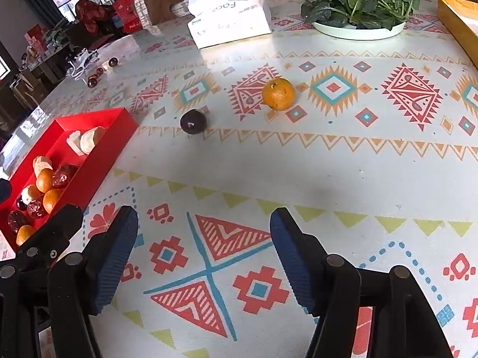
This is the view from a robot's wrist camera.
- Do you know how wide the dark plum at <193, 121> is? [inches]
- 1.1 in
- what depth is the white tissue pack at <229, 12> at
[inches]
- 14.4 in
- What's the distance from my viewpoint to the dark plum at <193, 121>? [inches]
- 10.0 in
